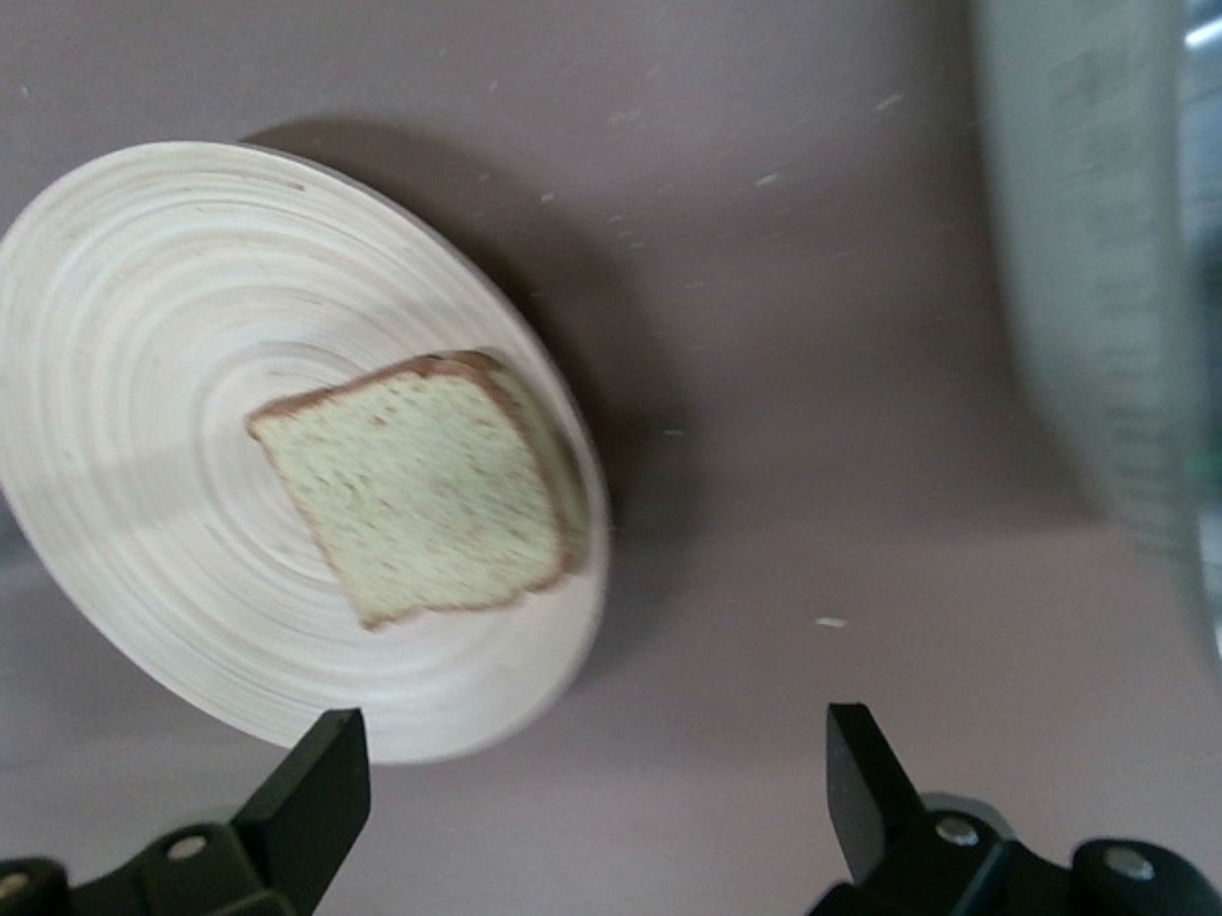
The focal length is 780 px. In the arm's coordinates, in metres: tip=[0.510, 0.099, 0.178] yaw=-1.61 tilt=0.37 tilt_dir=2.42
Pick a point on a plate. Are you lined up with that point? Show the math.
Plate: pixel (162, 311)
Going straight down, the gripper lands at: (721, 416)
Error right in the image ≈ -0.242 m
Error up in the image ≈ 0.039 m
Image right, in the arm's axes = (cos(yaw), sin(yaw)) = (cos(-1.61), sin(-1.61)) = (-0.039, -0.999)
Image up, in the arm's axes = (-sin(yaw), cos(yaw)) = (0.999, -0.039)
Move = error right × image right + error up × image up = -0.242 × (-0.039, -0.999) + 0.039 × (0.999, -0.039) = (0.048, 0.240) m
Goal = tip + move = (0.510, 0.099) + (0.048, 0.240) = (0.558, 0.339) m
Distance to move = √(0.048² + 0.240²) = 0.245 m
Lined up (within 0.02 m)? 0.245 ≥ 0.02, so no
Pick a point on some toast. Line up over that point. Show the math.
Toast: pixel (423, 484)
Going straight down, the gripper lands at: (721, 416)
Error right in the image ≈ -0.130 m
Error up in the image ≈ -0.036 m
Image right, in the arm's axes = (cos(yaw), sin(yaw)) = (cos(-1.61), sin(-1.61)) = (-0.039, -0.999)
Image up, in the arm's axes = (-sin(yaw), cos(yaw)) = (0.999, -0.039)
Move = error right × image right + error up × image up = -0.130 × (-0.039, -0.999) + (-0.036) × (0.999, -0.039) = (-0.031, 0.131) m
Goal = tip + move = (0.510, 0.099) + (-0.031, 0.131) = (0.479, 0.230) m
Distance to move = √((-0.031)² + 0.131²) = 0.135 m
Lined up before the move (within 0.02 m)? 0.135 ≥ 0.02, so no
